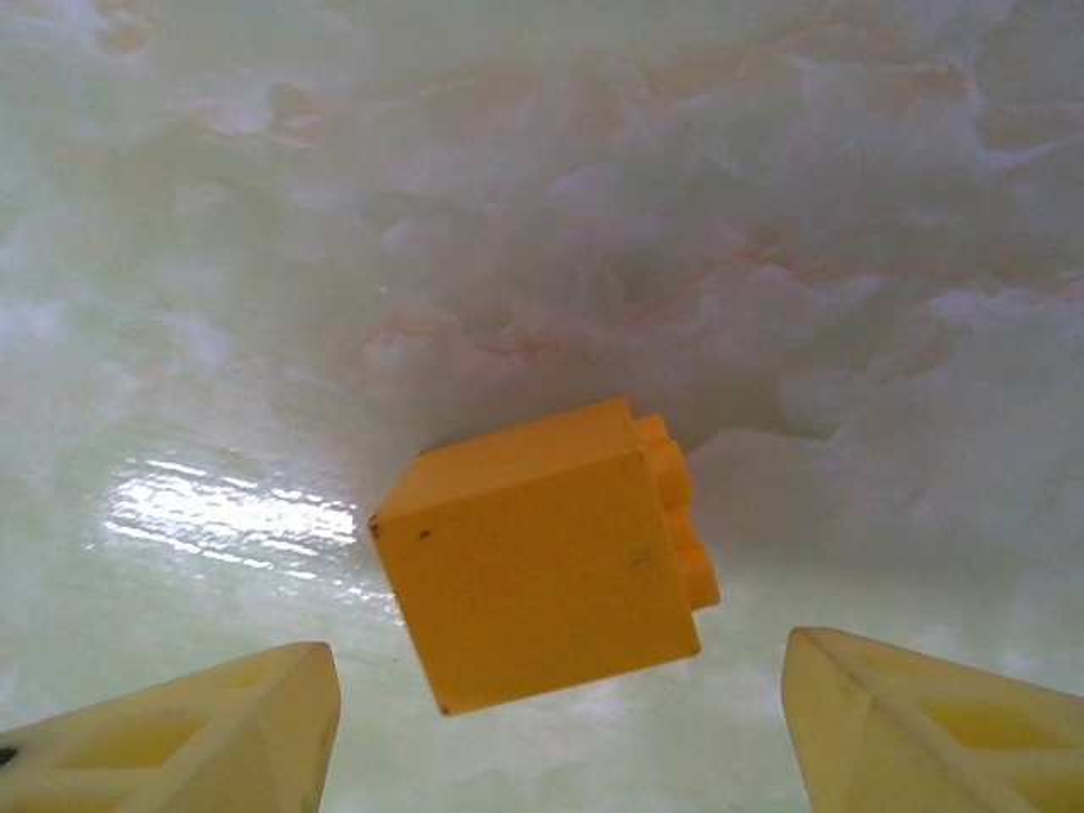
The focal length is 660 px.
the yellow brick, width
A) 4.3 centimetres B) 2.1 centimetres
Answer: A)
Please report the distance between the lens and the yellow brick.
A) 20.3 centimetres B) 5.8 centimetres C) 8.8 centimetres D) 13.4 centimetres
Answer: C)
